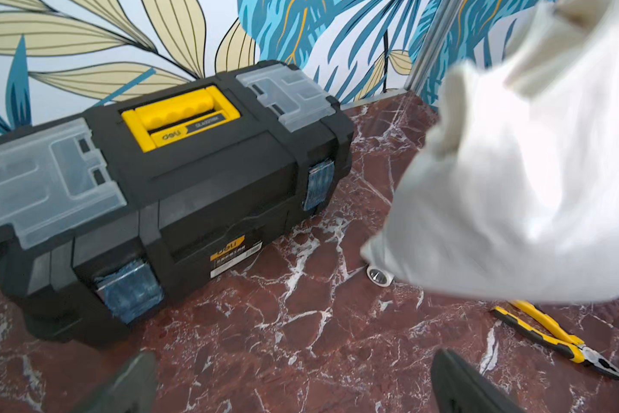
For the fingertips, which is closer: the bag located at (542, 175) or the black toolbox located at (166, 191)? Tell me briefly.
Nearer: the bag

